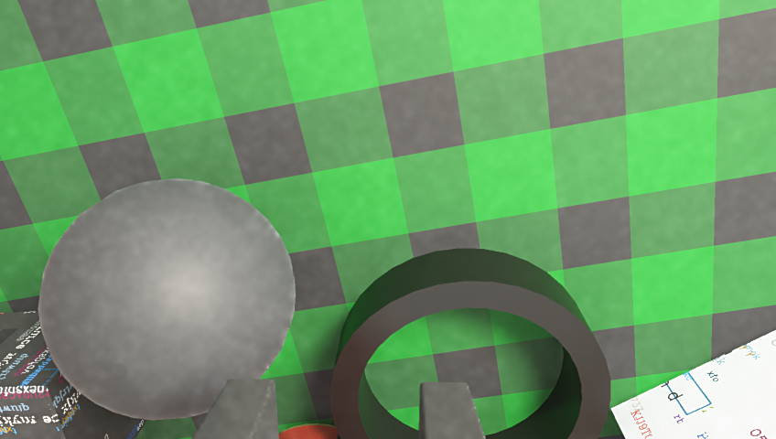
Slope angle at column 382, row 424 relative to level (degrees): 90
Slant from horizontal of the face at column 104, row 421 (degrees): 90
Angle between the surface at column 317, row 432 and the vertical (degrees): 0
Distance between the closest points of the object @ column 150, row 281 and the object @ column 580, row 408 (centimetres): 2.0
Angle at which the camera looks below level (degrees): 68
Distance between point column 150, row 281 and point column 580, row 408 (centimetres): 14.3
